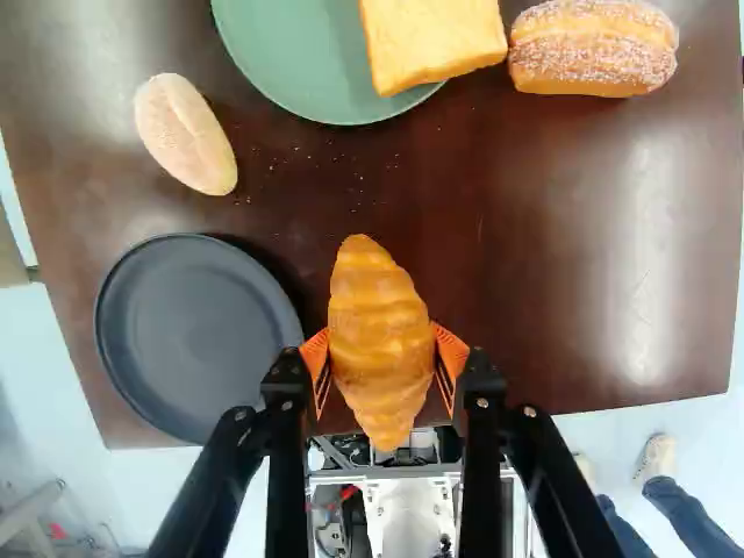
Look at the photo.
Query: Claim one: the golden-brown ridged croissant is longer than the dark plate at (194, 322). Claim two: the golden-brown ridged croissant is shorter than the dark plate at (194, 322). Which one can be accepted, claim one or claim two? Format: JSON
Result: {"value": "claim two"}
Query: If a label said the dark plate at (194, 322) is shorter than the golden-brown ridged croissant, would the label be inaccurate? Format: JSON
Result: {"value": "yes"}
